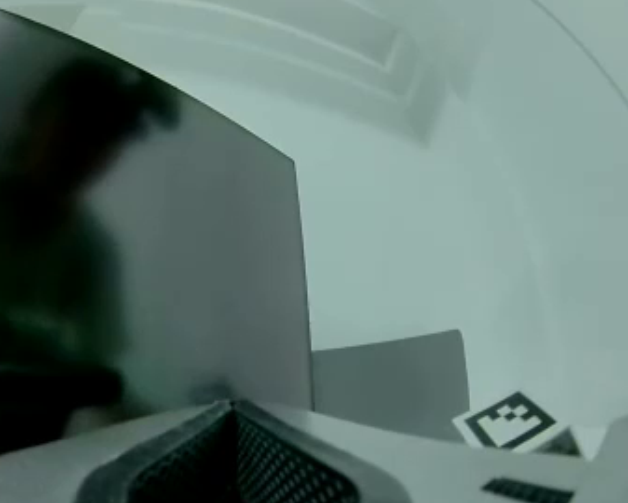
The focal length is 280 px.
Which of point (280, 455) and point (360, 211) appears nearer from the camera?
point (280, 455)

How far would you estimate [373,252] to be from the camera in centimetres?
53.6

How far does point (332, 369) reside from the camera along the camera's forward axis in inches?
13.64

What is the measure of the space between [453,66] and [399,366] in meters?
0.85

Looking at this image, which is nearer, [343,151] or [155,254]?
[155,254]

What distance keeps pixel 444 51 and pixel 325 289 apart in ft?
2.79

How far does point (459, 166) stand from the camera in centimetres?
79.5

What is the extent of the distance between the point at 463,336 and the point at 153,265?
0.63 m

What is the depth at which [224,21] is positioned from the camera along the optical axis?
584 millimetres

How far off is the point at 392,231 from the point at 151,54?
23.83 inches

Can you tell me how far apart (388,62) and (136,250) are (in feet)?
3.47

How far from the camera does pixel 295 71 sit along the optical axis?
62.8 cm

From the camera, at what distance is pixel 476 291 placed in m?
0.67

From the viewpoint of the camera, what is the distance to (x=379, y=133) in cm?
69.6

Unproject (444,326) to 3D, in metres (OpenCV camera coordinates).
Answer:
(0.270, 0.149, 0.573)

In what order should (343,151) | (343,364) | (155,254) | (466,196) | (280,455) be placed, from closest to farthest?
(280,455) < (155,254) < (343,364) < (343,151) < (466,196)

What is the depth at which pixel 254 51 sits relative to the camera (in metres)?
0.59

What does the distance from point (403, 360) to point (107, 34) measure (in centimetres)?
81.6

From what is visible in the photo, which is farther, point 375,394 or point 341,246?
point 341,246

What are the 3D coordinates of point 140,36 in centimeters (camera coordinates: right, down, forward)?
(-33.4, -47.6, 44.3)

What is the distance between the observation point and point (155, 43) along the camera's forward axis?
0.46 m

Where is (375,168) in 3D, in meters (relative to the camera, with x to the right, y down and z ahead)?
(0.139, -0.181, 0.632)

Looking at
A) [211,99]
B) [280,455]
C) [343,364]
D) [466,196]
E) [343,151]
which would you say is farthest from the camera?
[466,196]
